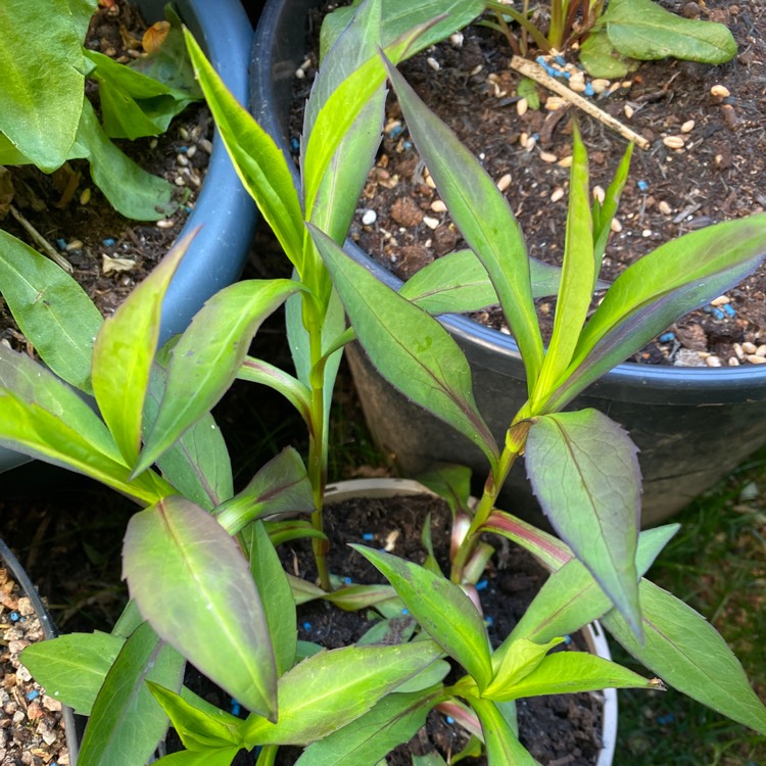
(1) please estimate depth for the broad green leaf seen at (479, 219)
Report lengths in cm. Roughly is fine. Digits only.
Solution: 42
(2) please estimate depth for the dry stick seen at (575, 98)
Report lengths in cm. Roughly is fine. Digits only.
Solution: 62
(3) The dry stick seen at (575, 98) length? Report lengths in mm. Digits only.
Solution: 77
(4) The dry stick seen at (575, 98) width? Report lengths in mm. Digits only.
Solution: 5
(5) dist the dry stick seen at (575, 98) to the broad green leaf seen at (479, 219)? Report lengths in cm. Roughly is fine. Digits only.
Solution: 23
